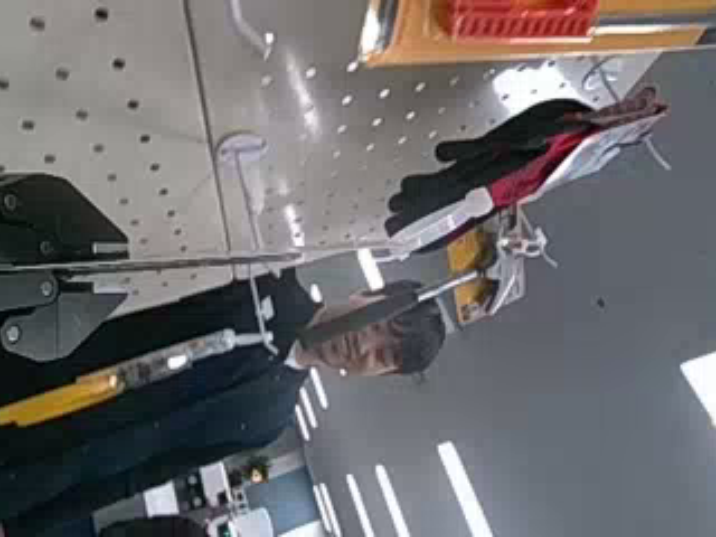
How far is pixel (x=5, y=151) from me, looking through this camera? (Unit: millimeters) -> 268
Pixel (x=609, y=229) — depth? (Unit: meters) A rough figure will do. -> 1.64
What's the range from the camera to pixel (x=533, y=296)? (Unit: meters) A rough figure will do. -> 2.05
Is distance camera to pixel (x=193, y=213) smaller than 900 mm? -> yes
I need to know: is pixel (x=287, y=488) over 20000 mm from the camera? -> no
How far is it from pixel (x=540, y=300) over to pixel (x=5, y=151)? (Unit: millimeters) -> 1997
